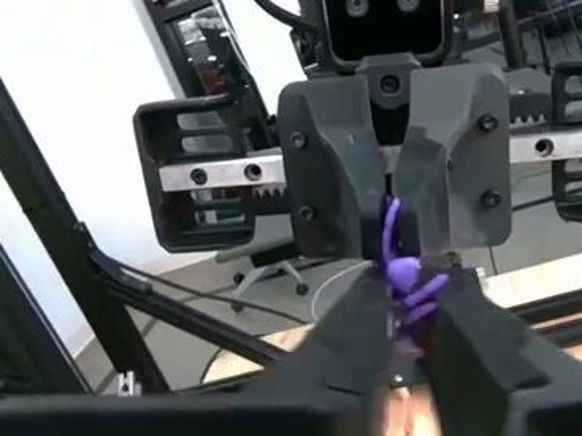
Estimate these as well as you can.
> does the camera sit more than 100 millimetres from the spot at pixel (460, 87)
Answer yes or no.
Yes.
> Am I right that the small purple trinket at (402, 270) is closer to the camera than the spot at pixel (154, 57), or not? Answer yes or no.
Yes.
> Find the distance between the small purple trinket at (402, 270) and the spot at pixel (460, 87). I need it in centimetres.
7.9 centimetres.
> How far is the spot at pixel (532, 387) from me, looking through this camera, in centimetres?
5.6 centimetres.
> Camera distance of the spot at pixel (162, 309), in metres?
0.621 metres.
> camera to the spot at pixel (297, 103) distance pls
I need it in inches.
6.6 inches.
